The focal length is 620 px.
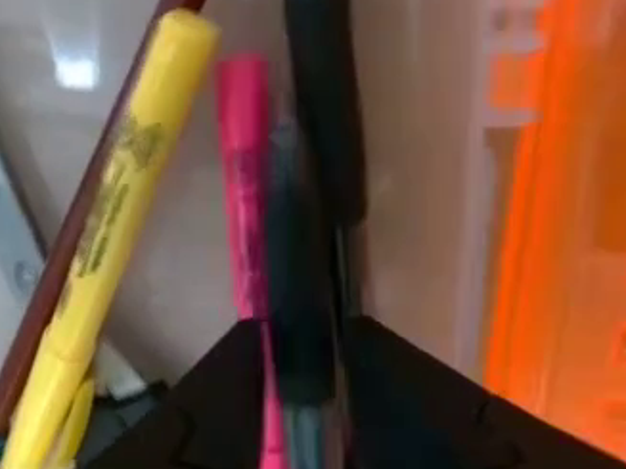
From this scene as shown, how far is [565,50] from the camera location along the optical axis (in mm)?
101

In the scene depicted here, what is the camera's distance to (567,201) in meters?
0.111

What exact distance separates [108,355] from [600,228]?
0.342 feet

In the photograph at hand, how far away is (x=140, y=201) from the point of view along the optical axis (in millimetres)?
100

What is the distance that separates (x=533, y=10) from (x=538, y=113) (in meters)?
0.016

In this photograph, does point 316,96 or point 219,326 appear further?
point 219,326

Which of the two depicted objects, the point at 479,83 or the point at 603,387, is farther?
the point at 603,387

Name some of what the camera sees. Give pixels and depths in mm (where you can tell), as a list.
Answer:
- dark pen (299,268): 98 mm
- yellow highlighter (110,232): 101 mm
- thin brown pencil (79,211)
- pink pen (242,165): 101 mm

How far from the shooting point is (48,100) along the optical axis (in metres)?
0.119

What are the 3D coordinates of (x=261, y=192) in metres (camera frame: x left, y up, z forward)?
(0.009, 0.007, 0.101)

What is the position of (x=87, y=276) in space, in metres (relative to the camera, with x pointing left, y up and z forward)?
(0.040, -0.007, 0.106)

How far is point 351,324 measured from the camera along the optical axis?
105mm

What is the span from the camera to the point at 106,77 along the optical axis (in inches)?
4.53

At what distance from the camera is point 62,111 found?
120 millimetres

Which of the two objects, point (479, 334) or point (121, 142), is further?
point (479, 334)

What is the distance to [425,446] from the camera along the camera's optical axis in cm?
7.3

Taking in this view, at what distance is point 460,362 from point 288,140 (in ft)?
0.200

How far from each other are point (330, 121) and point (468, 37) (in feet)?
0.087
